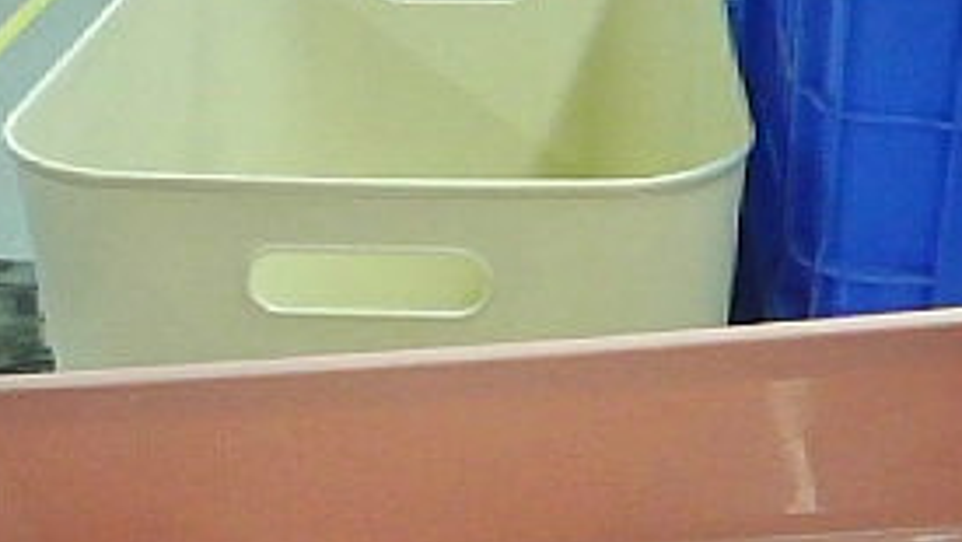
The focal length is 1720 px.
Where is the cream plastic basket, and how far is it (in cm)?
(232, 131), 88.1 cm
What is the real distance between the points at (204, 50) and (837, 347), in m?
0.531
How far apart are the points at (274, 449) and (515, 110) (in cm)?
50.2
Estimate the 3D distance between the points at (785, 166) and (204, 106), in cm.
36.8
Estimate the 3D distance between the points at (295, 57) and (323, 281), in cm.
12.5
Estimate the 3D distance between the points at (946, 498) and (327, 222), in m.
0.210
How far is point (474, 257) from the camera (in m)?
0.549
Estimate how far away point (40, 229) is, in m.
0.565
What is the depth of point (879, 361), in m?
0.407
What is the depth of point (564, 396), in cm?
41.1
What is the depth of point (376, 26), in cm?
88.5
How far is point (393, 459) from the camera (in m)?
0.432
